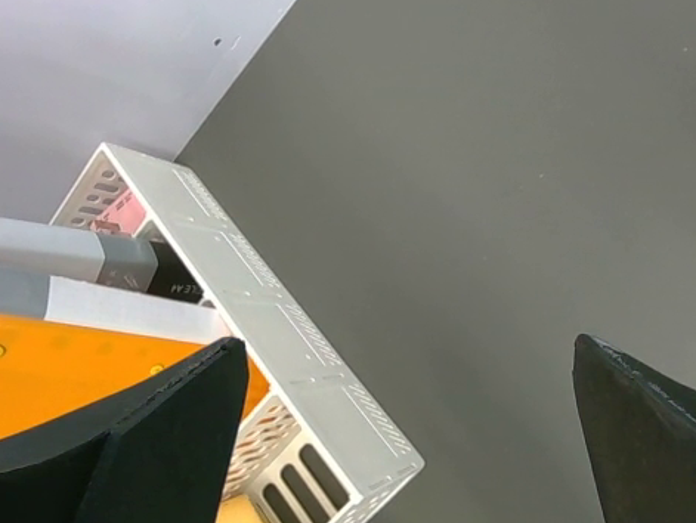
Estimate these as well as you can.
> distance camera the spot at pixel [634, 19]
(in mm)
~348 millimeters.
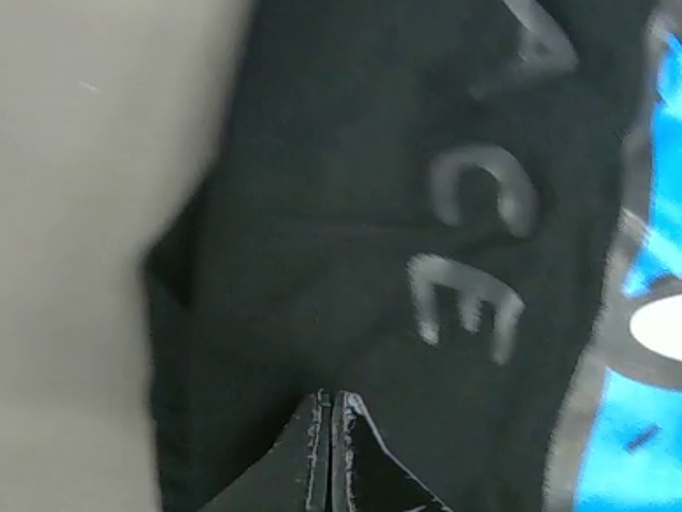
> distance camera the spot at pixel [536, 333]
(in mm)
~157 millimeters.
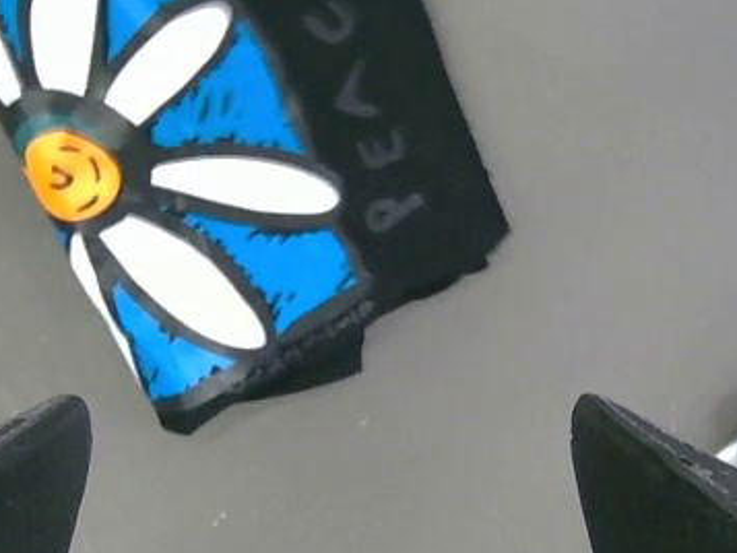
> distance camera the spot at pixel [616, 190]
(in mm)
~470 millimeters.
